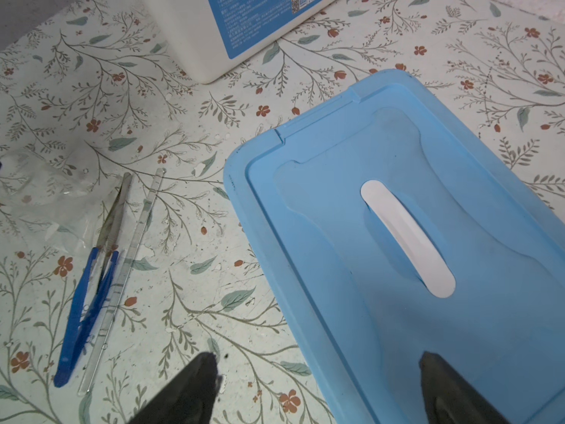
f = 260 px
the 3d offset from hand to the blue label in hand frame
7.8 cm to the left / 14.9 cm up / 29.8 cm forward
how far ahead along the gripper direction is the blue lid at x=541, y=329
7.6 cm
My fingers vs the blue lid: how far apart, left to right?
17.1 cm to the right
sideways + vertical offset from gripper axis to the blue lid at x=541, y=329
17.1 cm to the right / 6.8 cm down
